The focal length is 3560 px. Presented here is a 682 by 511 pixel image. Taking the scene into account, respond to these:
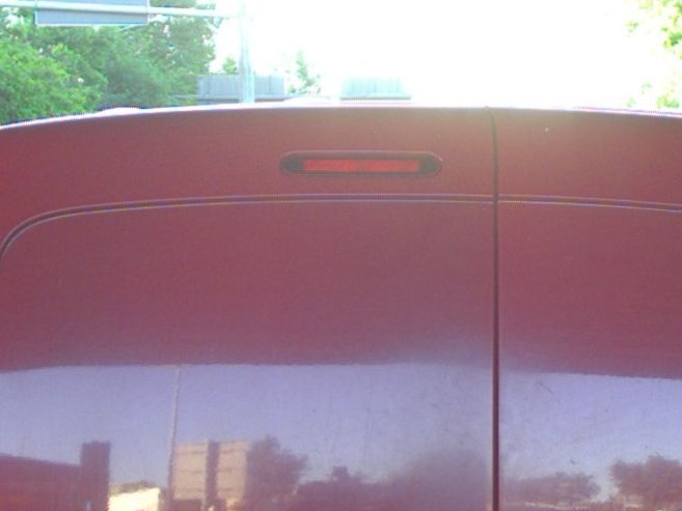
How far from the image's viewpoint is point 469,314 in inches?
202

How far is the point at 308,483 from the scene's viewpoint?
16.7ft

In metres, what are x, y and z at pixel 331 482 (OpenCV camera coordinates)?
(-0.01, 0.32, 5.05)

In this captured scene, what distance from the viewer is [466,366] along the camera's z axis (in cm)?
510

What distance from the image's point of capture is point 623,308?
16.8 ft

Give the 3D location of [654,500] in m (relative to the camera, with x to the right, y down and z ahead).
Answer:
(0.45, 0.35, 5.06)

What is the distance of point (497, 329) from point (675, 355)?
269 mm

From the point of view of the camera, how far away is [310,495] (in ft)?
16.7

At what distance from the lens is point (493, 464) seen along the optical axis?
16.7ft

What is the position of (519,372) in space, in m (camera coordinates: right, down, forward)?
(0.26, 0.17, 5.08)

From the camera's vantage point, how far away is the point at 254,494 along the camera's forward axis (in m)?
5.06

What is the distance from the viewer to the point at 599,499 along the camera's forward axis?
16.5 ft

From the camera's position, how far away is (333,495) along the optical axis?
5051 mm
